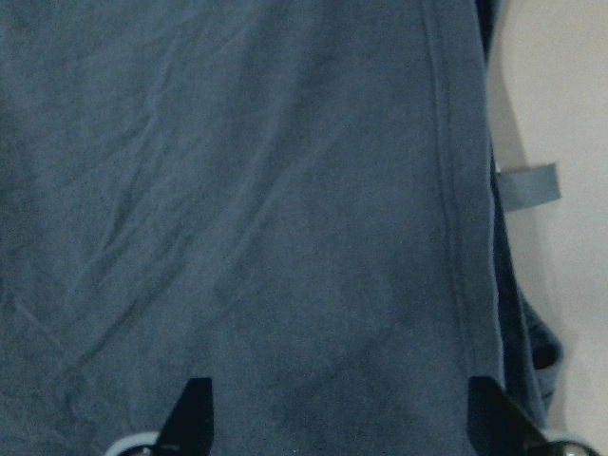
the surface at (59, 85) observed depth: 28.3 centimeters
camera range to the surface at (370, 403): 21.0 centimeters
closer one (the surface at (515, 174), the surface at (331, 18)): the surface at (515, 174)
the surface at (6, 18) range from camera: 30.2 centimeters
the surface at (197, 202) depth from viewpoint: 24.6 centimeters
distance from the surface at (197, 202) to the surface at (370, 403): 13.9 centimeters
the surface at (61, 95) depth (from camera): 28.2 centimeters
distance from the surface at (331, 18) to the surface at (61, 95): 18.0 centimeters
